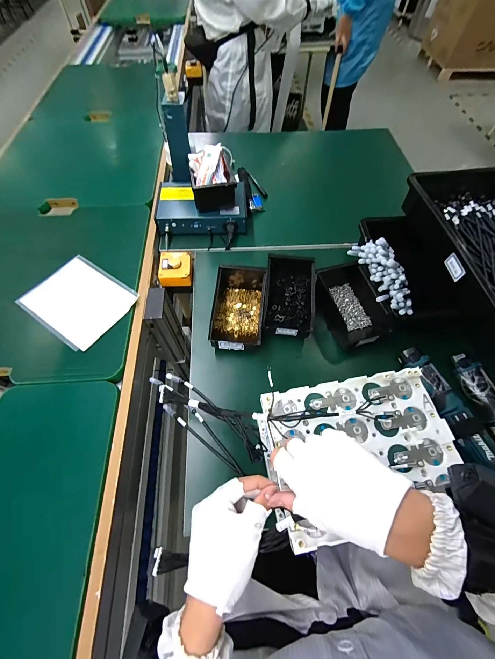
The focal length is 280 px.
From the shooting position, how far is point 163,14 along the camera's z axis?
158.8 centimetres

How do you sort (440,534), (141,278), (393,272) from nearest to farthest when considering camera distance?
(440,534) → (393,272) → (141,278)

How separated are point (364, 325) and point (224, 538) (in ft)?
1.555

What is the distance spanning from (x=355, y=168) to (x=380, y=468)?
1.198 meters

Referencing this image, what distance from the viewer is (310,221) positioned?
4.482 ft

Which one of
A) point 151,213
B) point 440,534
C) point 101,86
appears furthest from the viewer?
point 101,86

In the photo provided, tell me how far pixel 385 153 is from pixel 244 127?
644mm

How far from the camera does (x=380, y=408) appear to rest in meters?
0.378

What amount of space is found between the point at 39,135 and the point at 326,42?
1495 millimetres

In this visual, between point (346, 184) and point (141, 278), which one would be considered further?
point (346, 184)

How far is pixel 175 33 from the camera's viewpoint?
1.459 meters

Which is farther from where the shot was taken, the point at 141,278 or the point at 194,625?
the point at 141,278

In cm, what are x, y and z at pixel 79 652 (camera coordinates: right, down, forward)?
(-20.2, 39.0, 33.4)

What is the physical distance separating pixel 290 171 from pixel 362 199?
344 millimetres

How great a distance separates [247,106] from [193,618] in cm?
158.0

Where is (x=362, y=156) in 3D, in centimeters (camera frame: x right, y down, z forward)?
(44.6, -67.3, 107.9)

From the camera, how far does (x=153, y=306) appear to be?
0.643 m

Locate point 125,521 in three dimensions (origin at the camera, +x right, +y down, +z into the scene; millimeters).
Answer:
(-197, 309, 447)

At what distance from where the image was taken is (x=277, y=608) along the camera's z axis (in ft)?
1.396

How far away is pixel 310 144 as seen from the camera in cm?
115.0

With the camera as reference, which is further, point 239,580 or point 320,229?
point 320,229

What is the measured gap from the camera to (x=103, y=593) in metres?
0.370

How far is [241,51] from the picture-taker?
107.7cm
